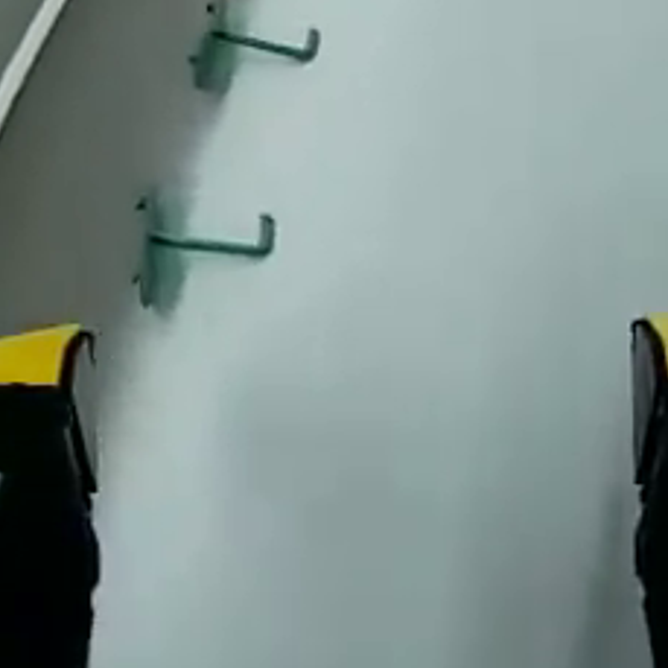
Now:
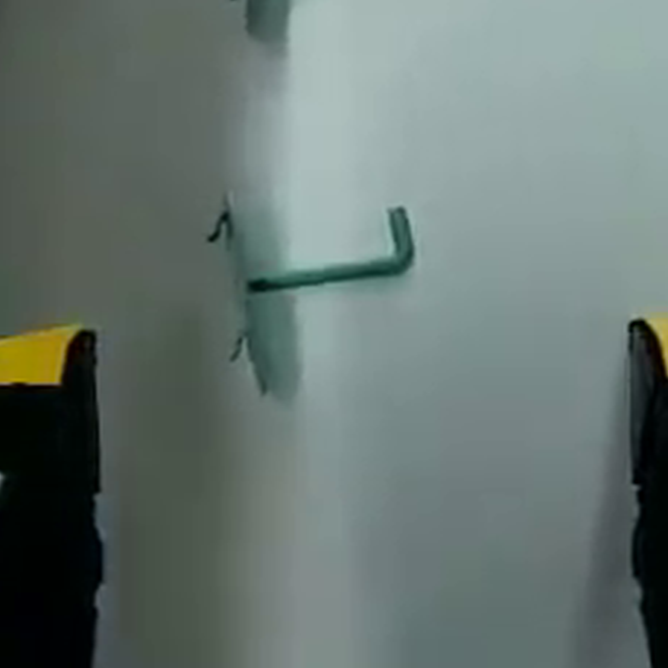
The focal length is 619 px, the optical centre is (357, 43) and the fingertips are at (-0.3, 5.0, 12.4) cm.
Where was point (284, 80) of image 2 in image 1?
[218, 120]
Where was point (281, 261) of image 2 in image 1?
[181, 230]
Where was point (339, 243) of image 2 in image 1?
[225, 229]
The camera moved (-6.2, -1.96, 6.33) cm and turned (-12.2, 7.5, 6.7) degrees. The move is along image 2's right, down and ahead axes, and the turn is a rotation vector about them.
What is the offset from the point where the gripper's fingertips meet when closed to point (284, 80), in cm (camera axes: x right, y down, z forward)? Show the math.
Same point in image 1: (218, 120)
Lens distortion: small
With the camera's turn undone = (218, 120) rotated by (12.2, -7.5, -6.7) degrees = (134, 9)
Disparity in x = 134 − 284 = -150 px
Pixels from centre = 134 − 357 = -223 px
Depth = (focal length × move right − pixels from centre × move ahead) ÷ disparity = (619 × (-6.2) − (-223) × 6.33) ÷ (-150) = (-3837.8 − (-1411.59)) ÷ (-150) = -2426.21 ÷ (-150) = 16.2 cm
Right of the camera = (x − centre x) × depth ÷ focal length = (284 − 357) × 16.2 ÷ 619 = -1.9 cm
Down from the camera = (y − centre y) × depth ÷ focal length = (80 − 43) × 16.2 ÷ 619 = 1.0 cm
From the fingertips = (right, down, depth) − fingertips = (-1.9, 1.0, 16.2) − (-0.3, 5.0, 12.4) = (-1.6, -4.0, 3.8) cm
Between the fingers? no
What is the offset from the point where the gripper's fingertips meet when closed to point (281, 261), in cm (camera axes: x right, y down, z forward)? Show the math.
Same point in image 1: (181, 230)
Lens distortion: large, but it mostly cancels out here
With the camera's turn undone = (181, 230) rotated by (12.2, -7.5, -6.7) degrees = (115, 122)
Disparity in x = 115 − 281 = -166 px
Pixels from centre = 115 − 357 = -242 px
Depth = (focal length × move right − pixels from centre × move ahead) ÷ disparity = (619 × (-6.2) − (-242) × 6.33) ÷ (-166) = (-3837.8 − (-1531.86)) ÷ (-166) = -2305.94 ÷ (-166) = 13.9 cm
Right of the camera ≈ -1.8 cm
Down from the camera ≈ 5.1 cm
From the fingertips = (right, down, depth) − fingertips = (-1.8, 5.1, 13.9) − (-0.3, 5.0, 12.4) = (-1.5, 0.1, 1.5) cm
Between the fingers? maybe
